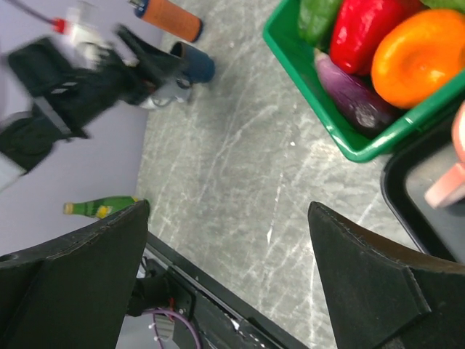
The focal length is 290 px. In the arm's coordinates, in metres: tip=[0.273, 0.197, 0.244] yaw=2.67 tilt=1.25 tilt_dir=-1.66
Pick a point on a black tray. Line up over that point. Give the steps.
Black tray: at (437, 230)
Spot straight below the gripper: (400, 220)
Offset right in the image ≈ 0.031 m
Offset up in the image ≈ -0.011 m
Image right, in the arm's axes = (cos(yaw), sin(yaw)) = (cos(2.67), sin(2.67)) = (-0.891, 0.454)
Image up, in the arm's axes = (-sin(yaw), cos(yaw)) = (-0.454, -0.891)
Move = offset right * image right + offset up * image up = 0.031 * (-0.891, 0.454) + (-0.011) * (-0.454, -0.891) = (-0.023, 0.024) m
Goal = tip + move = (0.273, 0.197) + (-0.023, 0.024) = (0.250, 0.221) m
Distance to move = sqrt((-0.023)^2 + 0.024^2) = 0.033 m
Lined up already (within 0.02 m)? 0.033 >= 0.02, so no
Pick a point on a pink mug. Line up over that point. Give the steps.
Pink mug: at (446, 192)
Spot straight below the gripper: (400, 220)
Offset right in the image ≈ 0.057 m
Offset up in the image ≈ 0.018 m
Image right, in the arm's axes = (cos(yaw), sin(yaw)) = (cos(2.67), sin(2.67)) = (-0.891, 0.454)
Image up, in the arm's axes = (-sin(yaw), cos(yaw)) = (-0.454, -0.891)
Move = offset right * image right + offset up * image up = 0.057 * (-0.891, 0.454) + 0.018 * (-0.454, -0.891) = (-0.059, 0.010) m
Goal = tip + move = (0.273, 0.197) + (-0.059, 0.010) = (0.214, 0.207) m
Distance to move = sqrt((-0.059)^2 + 0.010^2) = 0.060 m
Lined up already (within 0.02 m)? 0.060 >= 0.02, so no
